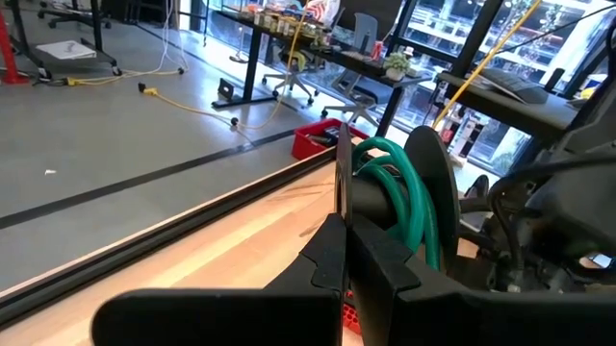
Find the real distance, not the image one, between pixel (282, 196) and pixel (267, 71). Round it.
353 centimetres
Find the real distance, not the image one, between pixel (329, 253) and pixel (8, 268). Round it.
159 centimetres
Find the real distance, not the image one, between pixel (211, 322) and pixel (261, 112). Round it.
317 centimetres
